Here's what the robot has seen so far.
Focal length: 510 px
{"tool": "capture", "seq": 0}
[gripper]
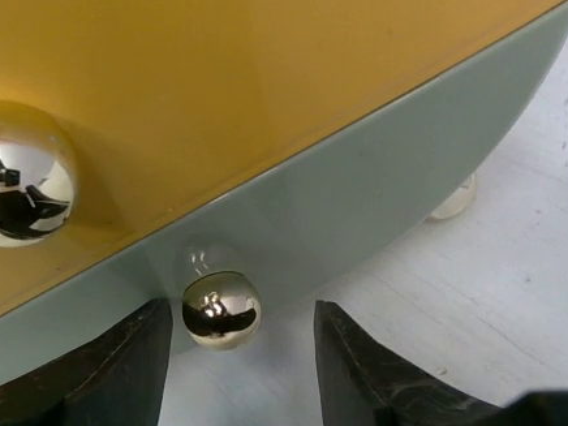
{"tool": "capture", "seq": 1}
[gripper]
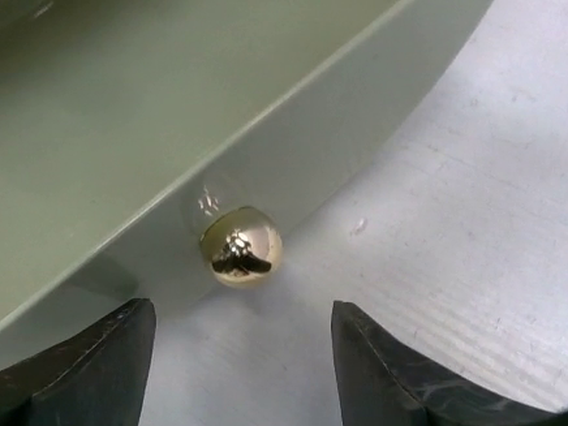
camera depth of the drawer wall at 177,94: 23.3 cm
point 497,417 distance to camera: 6.5 cm
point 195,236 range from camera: 14.4 cm
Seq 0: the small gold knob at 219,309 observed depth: 12.9 cm
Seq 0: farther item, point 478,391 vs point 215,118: point 478,391
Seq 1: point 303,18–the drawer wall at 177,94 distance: 6.4 cm
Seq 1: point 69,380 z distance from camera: 8.3 cm
